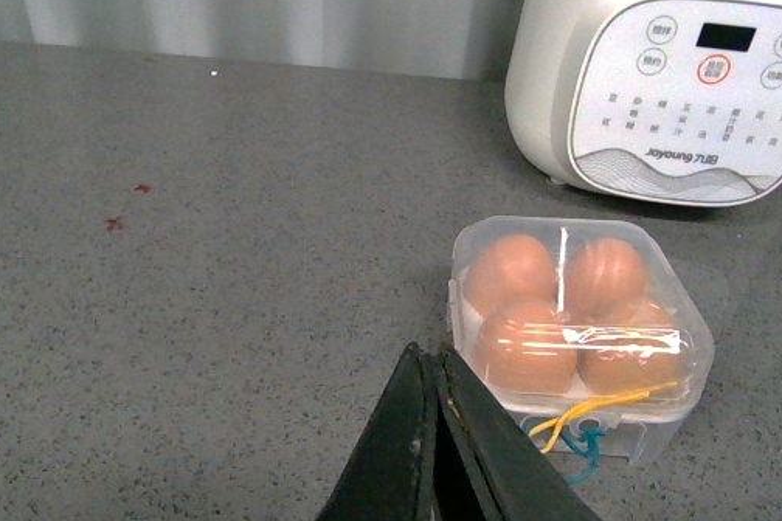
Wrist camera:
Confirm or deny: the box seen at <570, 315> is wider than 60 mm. yes
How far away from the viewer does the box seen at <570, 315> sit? It's roughly 249 mm from the lens.
